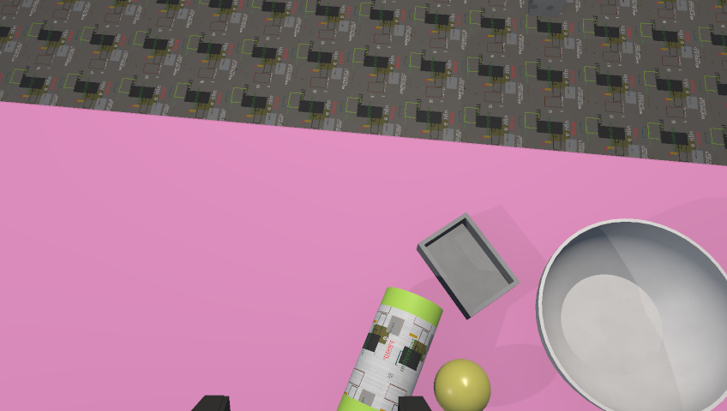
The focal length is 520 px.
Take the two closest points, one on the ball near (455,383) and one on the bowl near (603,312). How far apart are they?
4.7 cm.
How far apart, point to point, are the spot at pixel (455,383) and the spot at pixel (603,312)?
14.6 cm.
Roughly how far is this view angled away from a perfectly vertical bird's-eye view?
19 degrees.
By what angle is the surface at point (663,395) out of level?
53 degrees.
